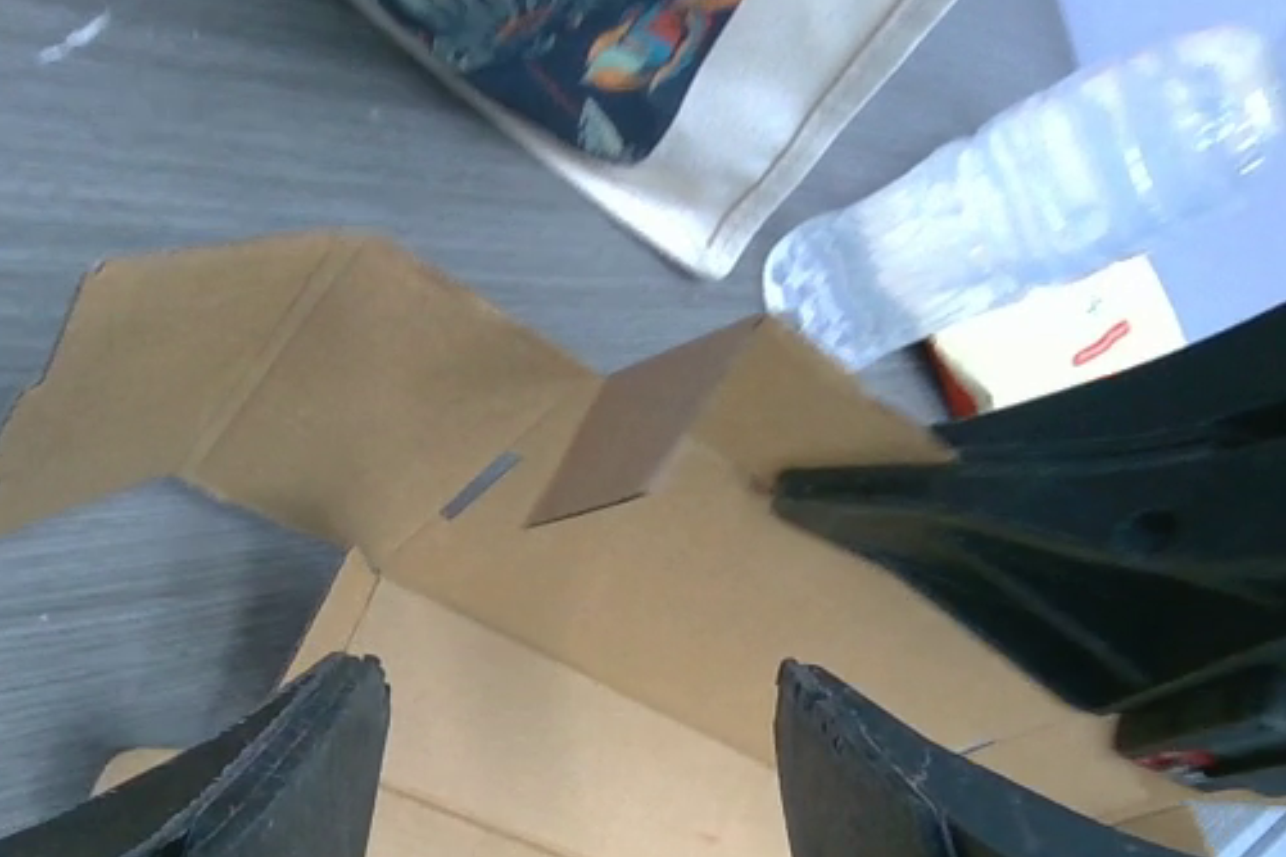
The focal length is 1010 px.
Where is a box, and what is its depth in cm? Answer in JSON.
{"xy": [573, 578], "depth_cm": 25.6}
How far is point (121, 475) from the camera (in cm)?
21.6
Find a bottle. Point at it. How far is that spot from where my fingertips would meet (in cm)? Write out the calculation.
Where the fingertips would meet: pixel (577, 688), depth ≈ 14.9 cm
Bottle: pixel (1063, 188), depth ≈ 32.1 cm
Ahead = object depth − fingertip depth = 32.1 − 14.9 = 17.2 cm
Right of the fingertips ≈ 15.2 cm
Down from the fingertips ≈ -13.9 cm
Total distance = √(ahead² + right² + down²) = √(17.2² + 15.2² + (-13.9)²) = 26.8 cm
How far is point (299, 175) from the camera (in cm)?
28.5
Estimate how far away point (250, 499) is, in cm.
24.2
